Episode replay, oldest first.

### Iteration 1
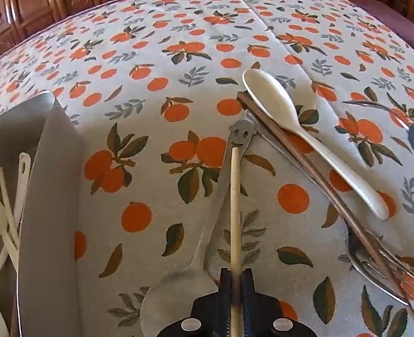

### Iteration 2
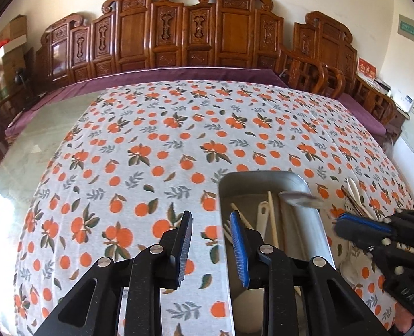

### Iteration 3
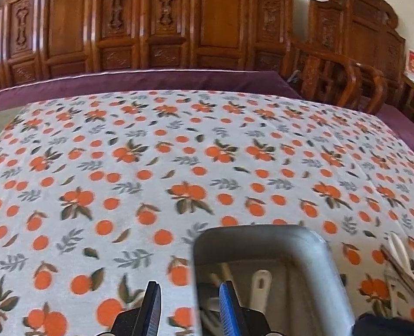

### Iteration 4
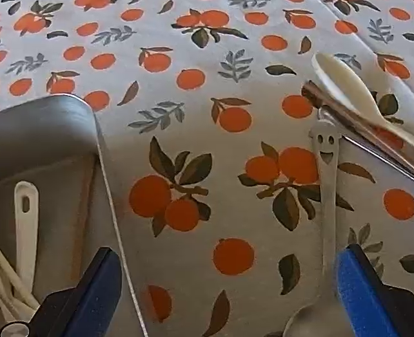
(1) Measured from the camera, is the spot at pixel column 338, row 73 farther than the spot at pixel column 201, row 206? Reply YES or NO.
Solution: YES.
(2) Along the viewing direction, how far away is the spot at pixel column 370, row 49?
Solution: About 28.9 centimetres.
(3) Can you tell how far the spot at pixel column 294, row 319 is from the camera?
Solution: About 17.0 centimetres.
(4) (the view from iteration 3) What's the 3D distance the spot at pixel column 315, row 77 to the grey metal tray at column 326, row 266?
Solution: About 92.6 centimetres.
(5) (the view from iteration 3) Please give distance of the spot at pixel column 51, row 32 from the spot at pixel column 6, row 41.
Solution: About 26.4 centimetres.
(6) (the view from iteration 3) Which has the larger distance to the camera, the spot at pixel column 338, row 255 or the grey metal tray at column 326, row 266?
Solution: The spot at pixel column 338, row 255.
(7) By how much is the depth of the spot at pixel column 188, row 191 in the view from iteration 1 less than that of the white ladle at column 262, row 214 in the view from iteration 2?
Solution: 6.3 centimetres.
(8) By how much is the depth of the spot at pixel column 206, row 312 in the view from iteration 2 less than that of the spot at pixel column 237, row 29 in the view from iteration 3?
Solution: 98.7 centimetres.
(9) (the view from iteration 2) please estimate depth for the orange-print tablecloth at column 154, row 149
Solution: About 31.6 centimetres.
